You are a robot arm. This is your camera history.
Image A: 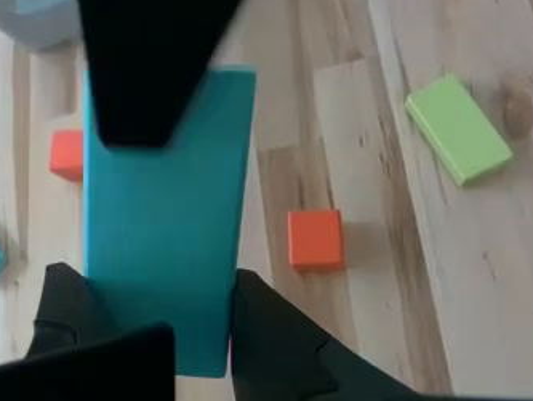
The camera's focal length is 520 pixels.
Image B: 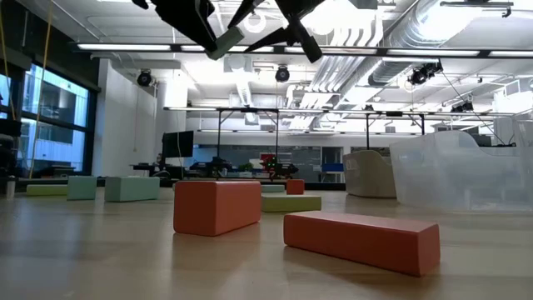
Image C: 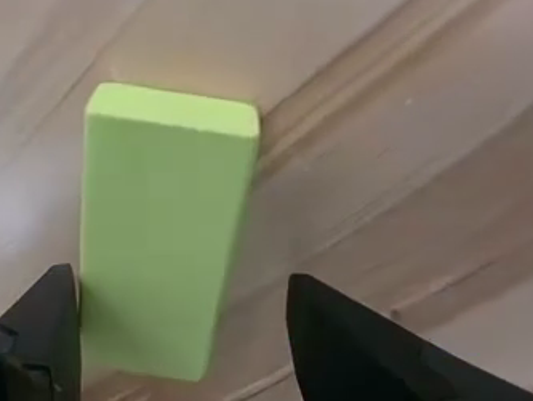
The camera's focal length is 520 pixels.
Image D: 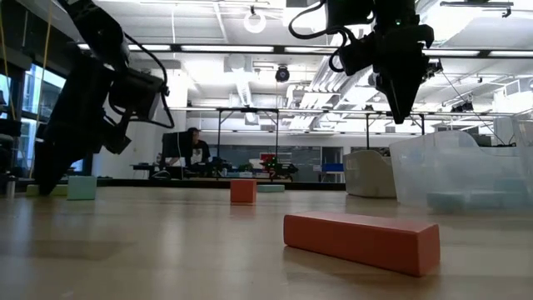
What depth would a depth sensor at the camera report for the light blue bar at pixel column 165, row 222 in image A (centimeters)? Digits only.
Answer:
9.0
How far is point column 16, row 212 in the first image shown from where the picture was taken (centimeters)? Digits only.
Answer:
37.4
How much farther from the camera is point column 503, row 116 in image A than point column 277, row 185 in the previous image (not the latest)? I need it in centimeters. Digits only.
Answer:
23.1
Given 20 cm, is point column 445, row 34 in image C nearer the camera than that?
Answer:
yes
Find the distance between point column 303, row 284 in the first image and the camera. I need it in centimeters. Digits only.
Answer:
32.3
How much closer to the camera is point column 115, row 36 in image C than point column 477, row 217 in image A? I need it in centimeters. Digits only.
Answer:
23.5
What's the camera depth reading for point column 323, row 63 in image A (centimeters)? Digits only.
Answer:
36.3
